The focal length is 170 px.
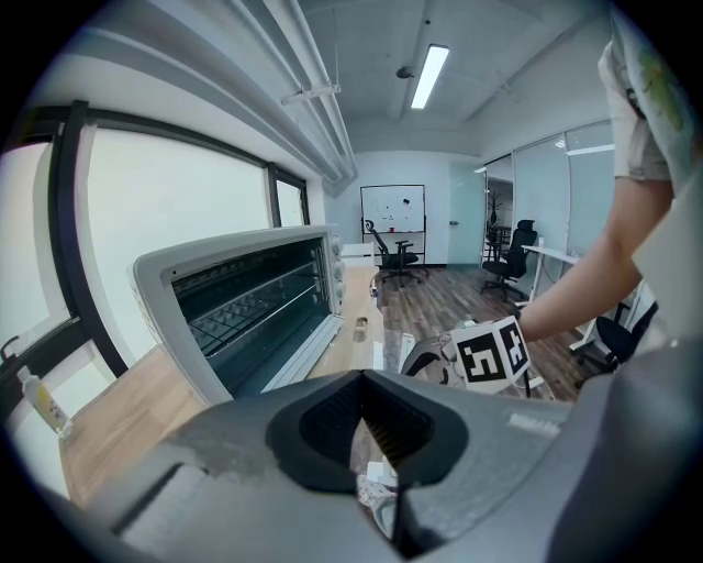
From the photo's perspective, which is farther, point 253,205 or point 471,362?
point 253,205

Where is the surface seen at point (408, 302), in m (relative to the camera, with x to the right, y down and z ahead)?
(0.716, 0.237, 2.128)

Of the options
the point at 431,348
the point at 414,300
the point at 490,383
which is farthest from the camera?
the point at 414,300

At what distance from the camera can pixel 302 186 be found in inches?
84.26

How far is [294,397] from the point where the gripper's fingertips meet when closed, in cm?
5.6

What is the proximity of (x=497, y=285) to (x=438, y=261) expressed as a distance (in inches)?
50.74

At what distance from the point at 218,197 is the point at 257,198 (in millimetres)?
491

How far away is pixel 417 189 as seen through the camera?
2652mm

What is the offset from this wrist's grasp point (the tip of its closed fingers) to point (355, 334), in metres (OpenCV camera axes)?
(-0.004, 0.075, 0.307)

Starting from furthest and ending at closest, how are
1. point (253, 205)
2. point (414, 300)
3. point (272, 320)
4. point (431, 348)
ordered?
point (414, 300) > point (253, 205) > point (272, 320) > point (431, 348)

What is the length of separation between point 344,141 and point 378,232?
170.7 cm

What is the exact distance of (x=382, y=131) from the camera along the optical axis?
2373mm

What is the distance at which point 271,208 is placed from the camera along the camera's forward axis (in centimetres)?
156.6

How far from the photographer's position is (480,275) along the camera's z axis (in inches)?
110.68

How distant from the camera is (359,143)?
2512 millimetres

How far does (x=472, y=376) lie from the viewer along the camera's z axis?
0.151 metres

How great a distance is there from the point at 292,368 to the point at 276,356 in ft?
0.199

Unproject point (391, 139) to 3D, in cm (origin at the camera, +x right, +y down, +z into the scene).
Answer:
(68.9, -267.9, 241.9)

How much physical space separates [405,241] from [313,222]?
1.617 metres

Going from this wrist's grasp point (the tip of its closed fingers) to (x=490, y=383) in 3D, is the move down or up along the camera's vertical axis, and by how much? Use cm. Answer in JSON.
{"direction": "down", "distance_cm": 5.0}

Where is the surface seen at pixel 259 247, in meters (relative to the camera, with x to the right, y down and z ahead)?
(-0.131, -0.052, 0.210)

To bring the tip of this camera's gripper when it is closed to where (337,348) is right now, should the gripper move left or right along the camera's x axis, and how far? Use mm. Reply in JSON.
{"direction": "left", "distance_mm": 46}

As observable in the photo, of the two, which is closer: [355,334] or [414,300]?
[355,334]

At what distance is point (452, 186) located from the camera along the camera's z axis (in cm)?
262.9

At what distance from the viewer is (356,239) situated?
123.48 inches

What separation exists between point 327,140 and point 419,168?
196.4cm

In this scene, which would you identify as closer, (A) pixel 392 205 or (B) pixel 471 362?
(B) pixel 471 362
